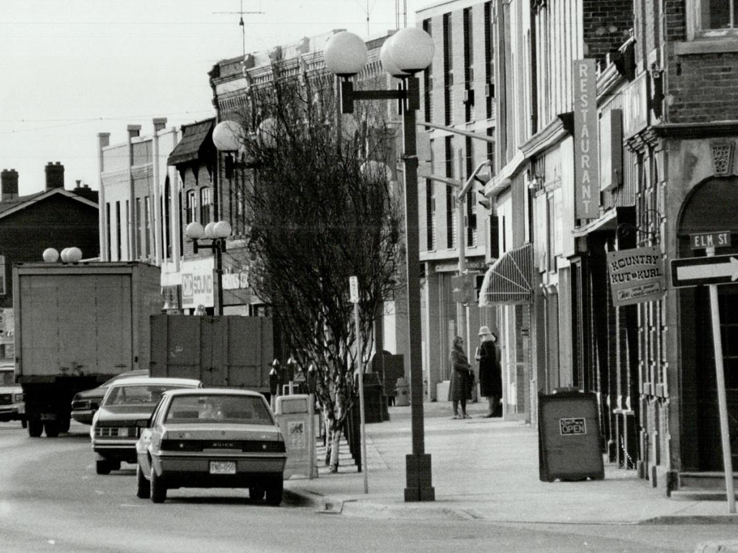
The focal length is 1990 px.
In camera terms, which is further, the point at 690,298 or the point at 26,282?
the point at 26,282

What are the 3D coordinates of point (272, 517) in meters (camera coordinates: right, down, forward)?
(-1.05, 2.62, 21.71)

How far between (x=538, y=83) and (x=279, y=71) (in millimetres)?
5753

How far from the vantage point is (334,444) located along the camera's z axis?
2985cm

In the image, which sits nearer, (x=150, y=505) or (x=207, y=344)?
(x=150, y=505)

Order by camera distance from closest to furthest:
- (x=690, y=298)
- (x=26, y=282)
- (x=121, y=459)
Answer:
(x=690, y=298) → (x=121, y=459) → (x=26, y=282)

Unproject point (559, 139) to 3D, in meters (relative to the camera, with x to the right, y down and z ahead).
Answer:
(3.15, -2.27, 32.95)

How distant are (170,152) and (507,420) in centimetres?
3592

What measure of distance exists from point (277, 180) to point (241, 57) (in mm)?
38059

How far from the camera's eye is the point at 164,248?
258ft

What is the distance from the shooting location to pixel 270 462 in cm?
2387

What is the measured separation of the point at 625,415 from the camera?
26.9 meters

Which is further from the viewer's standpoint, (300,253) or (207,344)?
(207,344)

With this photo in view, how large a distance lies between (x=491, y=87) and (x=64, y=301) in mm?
19036

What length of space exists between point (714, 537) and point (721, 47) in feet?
20.6

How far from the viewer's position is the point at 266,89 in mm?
40629

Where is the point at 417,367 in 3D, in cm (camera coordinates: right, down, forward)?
(61, 115, 2503)

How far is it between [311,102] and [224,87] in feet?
117

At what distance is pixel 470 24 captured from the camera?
60264 millimetres

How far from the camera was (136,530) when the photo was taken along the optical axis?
19.7 meters

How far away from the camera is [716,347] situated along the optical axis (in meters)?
19.3

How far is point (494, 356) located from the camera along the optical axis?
45.3 meters

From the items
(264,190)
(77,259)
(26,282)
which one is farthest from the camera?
(77,259)
